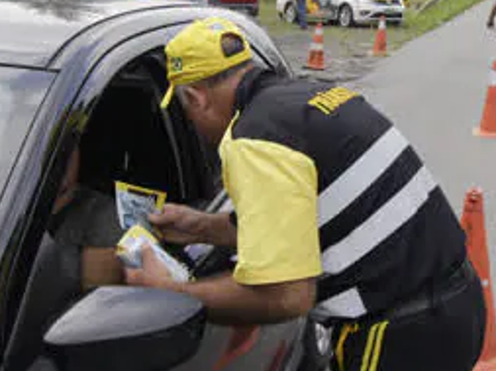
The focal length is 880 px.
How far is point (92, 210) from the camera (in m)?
2.16
